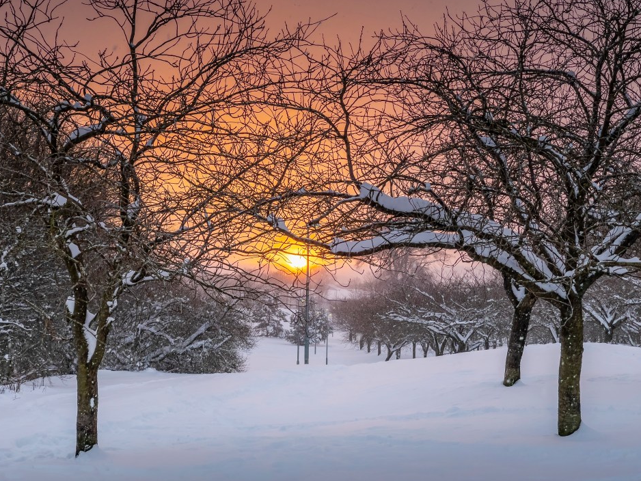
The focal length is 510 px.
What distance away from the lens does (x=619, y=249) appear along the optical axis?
20.4ft

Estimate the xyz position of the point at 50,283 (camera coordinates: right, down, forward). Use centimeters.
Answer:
(-840, 133, 1580)

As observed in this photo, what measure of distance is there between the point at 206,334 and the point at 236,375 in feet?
27.3

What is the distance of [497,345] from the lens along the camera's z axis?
1738 inches

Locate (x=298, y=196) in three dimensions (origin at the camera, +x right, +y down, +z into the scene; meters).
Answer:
(-0.25, -0.50, 5.81)

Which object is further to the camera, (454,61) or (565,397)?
(565,397)

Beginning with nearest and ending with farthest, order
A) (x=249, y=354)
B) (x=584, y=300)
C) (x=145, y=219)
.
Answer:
(x=145, y=219), (x=584, y=300), (x=249, y=354)

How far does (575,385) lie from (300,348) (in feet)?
168

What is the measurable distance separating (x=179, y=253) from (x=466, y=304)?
27.6 metres

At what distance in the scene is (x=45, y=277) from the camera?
1563 centimetres

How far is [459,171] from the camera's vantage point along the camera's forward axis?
16.2 feet

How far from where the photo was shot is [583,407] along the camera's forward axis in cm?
953

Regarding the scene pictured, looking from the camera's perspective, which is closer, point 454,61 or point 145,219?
point 145,219

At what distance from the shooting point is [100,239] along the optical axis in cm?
573

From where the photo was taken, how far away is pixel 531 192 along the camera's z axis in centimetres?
501

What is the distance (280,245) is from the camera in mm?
5372

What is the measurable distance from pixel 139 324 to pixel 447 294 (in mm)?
18028

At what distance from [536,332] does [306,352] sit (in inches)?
878

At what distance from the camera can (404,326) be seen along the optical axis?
1313 inches

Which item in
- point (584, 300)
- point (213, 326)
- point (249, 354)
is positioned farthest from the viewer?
point (249, 354)

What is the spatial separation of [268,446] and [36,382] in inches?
401

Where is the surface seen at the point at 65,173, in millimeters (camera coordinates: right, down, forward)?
(-3488, -920, 6951)

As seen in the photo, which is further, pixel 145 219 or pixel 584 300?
pixel 584 300
